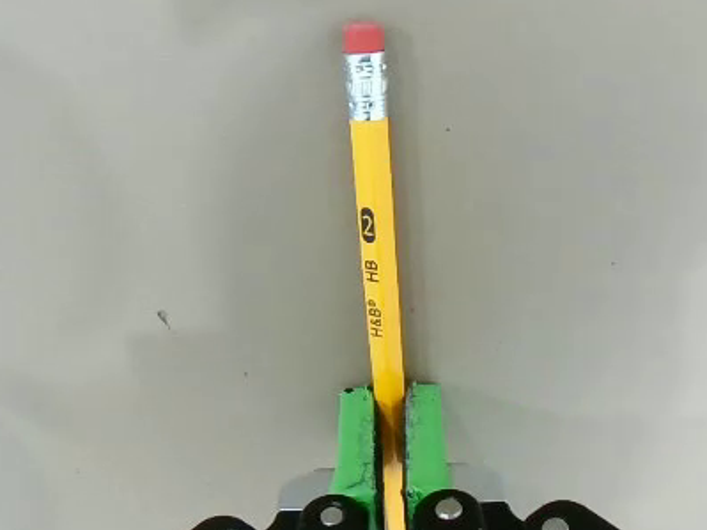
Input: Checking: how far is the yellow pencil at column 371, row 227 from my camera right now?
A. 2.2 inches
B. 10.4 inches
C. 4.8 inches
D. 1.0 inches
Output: C. 4.8 inches
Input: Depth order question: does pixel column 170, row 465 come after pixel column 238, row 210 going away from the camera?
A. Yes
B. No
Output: A. Yes
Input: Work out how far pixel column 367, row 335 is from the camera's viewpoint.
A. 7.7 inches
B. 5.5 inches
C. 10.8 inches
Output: B. 5.5 inches
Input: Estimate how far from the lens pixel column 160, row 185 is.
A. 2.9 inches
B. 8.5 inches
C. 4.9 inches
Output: C. 4.9 inches
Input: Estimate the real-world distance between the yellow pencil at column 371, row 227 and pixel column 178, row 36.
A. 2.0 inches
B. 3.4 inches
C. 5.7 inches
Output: A. 2.0 inches
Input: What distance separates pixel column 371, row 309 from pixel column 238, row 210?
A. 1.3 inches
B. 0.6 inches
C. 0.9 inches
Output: A. 1.3 inches
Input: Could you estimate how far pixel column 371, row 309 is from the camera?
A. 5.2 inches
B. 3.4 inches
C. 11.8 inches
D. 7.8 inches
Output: A. 5.2 inches
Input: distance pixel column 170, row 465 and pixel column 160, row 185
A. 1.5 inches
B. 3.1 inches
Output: B. 3.1 inches
